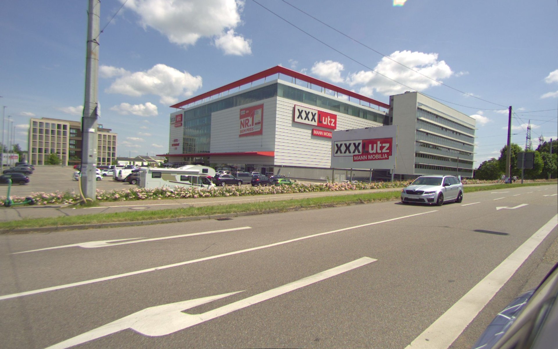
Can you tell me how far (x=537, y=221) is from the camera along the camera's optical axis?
9.06 metres

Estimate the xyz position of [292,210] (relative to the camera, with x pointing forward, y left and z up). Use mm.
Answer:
(11045, -645, -1470)

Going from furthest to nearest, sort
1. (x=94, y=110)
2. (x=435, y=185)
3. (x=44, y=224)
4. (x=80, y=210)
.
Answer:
1. (x=435, y=185)
2. (x=94, y=110)
3. (x=80, y=210)
4. (x=44, y=224)

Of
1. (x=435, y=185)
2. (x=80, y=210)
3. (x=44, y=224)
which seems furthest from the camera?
(x=435, y=185)

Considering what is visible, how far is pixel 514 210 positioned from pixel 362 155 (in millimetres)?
19416

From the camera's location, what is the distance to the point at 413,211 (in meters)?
11.0

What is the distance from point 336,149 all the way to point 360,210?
22937 mm

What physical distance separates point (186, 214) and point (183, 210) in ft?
0.92

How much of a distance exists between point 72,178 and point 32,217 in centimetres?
4758

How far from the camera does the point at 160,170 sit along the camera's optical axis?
2532 cm

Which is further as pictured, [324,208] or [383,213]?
[324,208]

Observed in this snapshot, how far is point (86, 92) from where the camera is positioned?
10.8m

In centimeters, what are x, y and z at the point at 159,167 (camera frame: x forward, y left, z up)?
(2751, 1103, 35)

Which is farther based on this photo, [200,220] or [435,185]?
[435,185]

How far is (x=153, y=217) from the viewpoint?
8616mm

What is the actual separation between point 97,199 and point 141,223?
653 centimetres

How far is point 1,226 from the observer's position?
7.35 metres

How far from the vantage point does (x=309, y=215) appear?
9908mm

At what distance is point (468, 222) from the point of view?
8611mm

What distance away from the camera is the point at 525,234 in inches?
276

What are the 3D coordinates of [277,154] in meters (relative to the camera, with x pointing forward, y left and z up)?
(74.34, -0.56, 4.15)

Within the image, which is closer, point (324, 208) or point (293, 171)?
point (324, 208)

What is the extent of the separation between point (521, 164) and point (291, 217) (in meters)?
60.0
